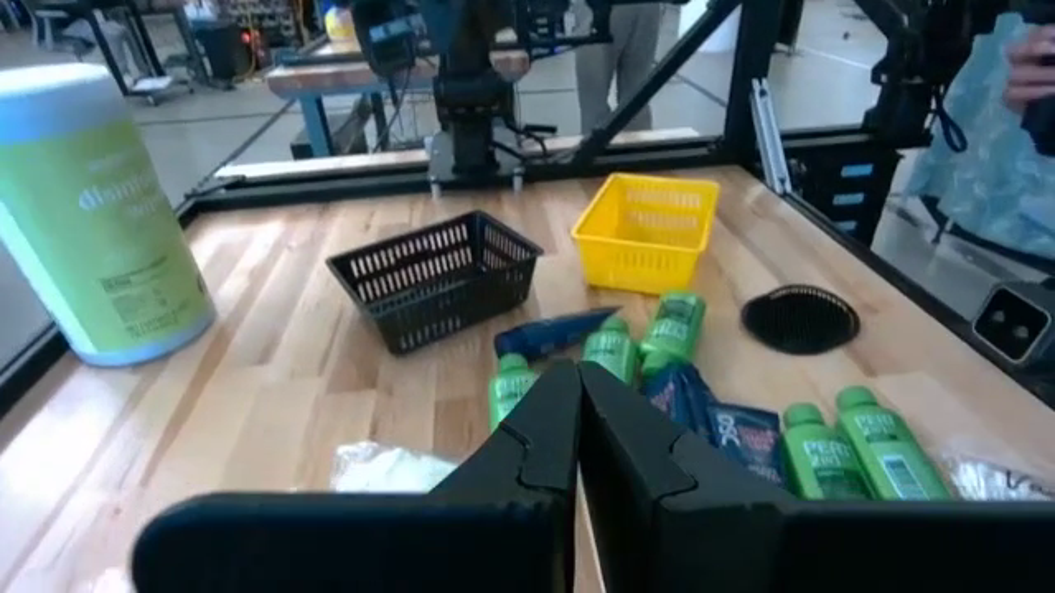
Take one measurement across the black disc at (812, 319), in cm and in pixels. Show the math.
Actual size: about 9.3 cm
Edge pixels: (742, 319), (859, 319)
Apparent size = 859 - 742 = 117 px
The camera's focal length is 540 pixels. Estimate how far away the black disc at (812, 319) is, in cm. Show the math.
Depth = focal length * actual size / apparent size = 540 * 9.3 / 117 = 42.9 cm
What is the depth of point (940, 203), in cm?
216.6
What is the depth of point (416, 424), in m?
0.36
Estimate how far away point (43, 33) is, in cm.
461.4
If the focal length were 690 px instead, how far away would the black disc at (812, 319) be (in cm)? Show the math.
Depth = focal length * actual size / apparent size = 690 * 9.3 / 117 = 54.8 cm
